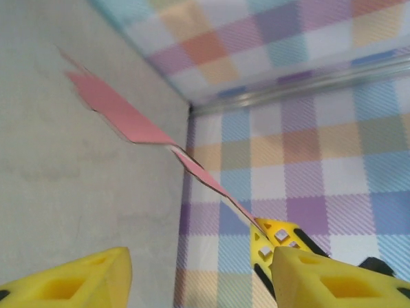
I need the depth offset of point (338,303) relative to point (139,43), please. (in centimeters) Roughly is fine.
roughly -57 cm
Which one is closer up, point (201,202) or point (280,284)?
point (280,284)
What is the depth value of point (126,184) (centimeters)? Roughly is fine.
roughly 52 cm
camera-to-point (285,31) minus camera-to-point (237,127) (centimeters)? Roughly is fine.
roughly -21 cm
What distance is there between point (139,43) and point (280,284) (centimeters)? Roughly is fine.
roughly 64 cm
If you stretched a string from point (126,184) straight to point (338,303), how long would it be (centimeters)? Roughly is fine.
roughly 50 cm
